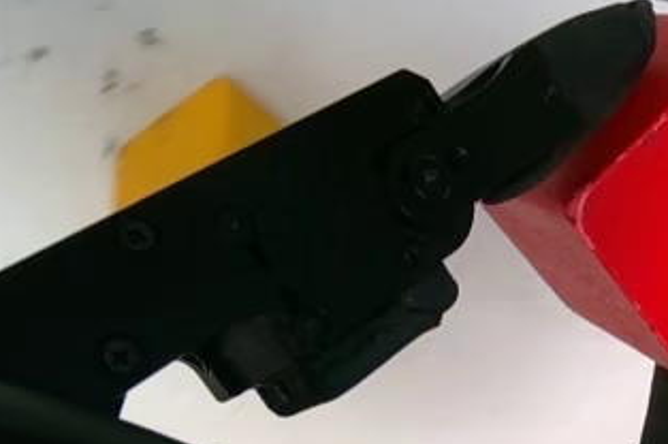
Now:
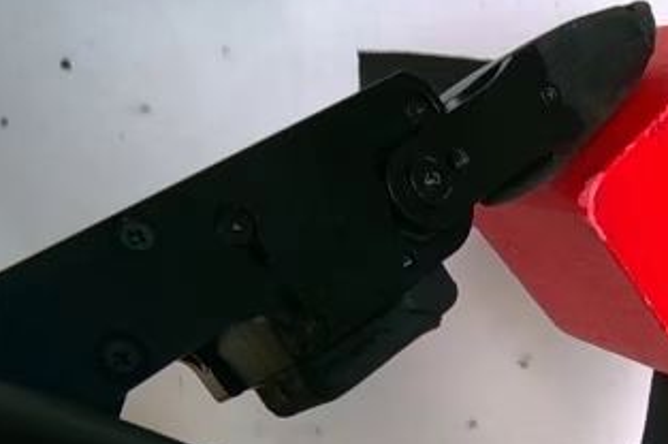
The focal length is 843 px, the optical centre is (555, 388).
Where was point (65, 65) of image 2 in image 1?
out of view
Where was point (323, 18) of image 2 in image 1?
out of view
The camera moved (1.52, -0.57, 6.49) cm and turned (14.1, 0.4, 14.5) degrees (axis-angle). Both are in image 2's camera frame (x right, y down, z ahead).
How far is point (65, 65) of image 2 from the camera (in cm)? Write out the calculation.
In image 1: out of view, so can't triangulate
Estimated depth: about 16.1 cm
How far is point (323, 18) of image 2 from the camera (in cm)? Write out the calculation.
In image 1: out of view, so can't triangulate
Estimated depth: about 17.4 cm
